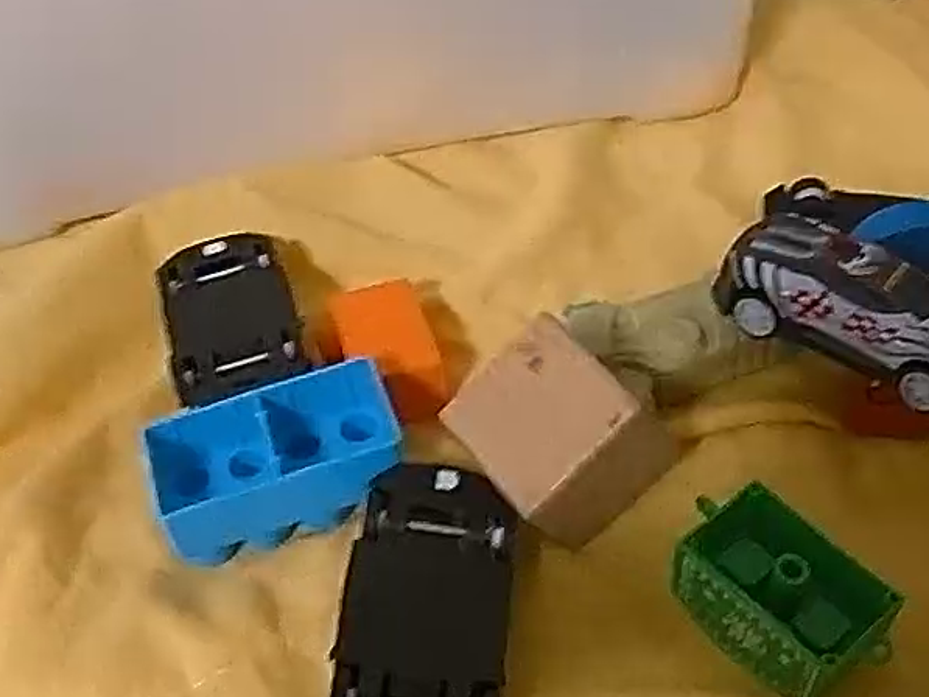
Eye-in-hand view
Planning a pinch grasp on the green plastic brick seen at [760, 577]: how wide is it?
Approximately 3.8 centimetres.
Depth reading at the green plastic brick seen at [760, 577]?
Approximately 20.9 centimetres.
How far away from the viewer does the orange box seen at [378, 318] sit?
Approximately 25.4 centimetres.
